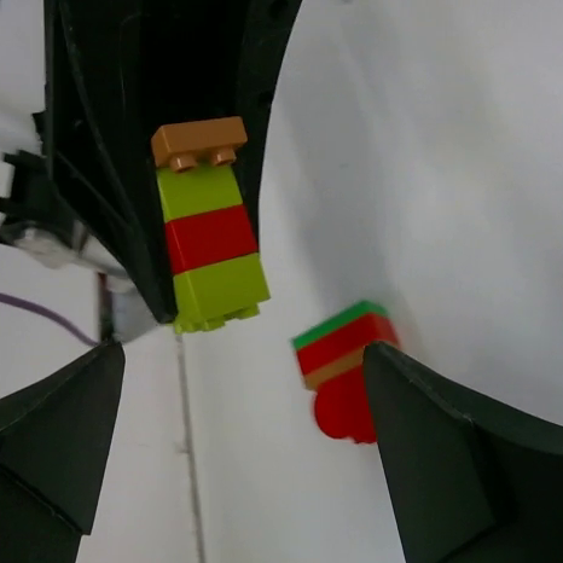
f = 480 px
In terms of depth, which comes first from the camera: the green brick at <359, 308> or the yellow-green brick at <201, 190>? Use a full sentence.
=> Of the yellow-green brick at <201, 190> and the green brick at <359, 308>, the one nearer the lens is the yellow-green brick.
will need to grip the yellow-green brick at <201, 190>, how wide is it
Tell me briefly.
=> Width-wise, the yellow-green brick at <201, 190> comes in at 0.016 m.
